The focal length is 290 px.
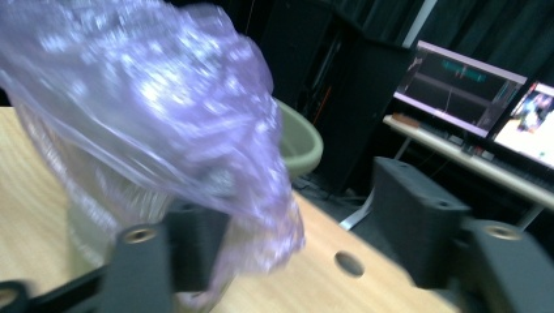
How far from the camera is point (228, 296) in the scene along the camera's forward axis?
1.026 feet

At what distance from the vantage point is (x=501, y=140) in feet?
5.21

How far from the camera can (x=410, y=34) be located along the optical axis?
1.88m

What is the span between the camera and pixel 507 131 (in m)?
1.57

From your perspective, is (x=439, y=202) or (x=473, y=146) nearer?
(x=439, y=202)

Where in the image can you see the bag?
[150, 103]

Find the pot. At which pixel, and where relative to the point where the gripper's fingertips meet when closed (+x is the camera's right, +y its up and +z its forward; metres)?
[301, 140], offset (0.019, 0.025, 0.210)

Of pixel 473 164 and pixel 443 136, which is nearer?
pixel 473 164

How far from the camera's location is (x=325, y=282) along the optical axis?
0.39 meters

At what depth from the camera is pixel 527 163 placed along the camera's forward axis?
1565 millimetres

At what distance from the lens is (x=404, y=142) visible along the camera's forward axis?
1.76m

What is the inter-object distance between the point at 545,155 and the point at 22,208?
2088 mm

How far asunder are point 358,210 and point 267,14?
139.4cm

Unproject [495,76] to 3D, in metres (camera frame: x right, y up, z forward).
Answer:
(1.207, 0.442, 1.550)

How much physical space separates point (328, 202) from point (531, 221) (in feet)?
3.65

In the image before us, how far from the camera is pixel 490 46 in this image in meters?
1.69

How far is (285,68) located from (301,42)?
16.3 centimetres

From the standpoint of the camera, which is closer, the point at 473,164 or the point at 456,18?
the point at 473,164

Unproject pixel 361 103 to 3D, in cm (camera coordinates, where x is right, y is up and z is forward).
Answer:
(54.4, 34.0, 182.1)
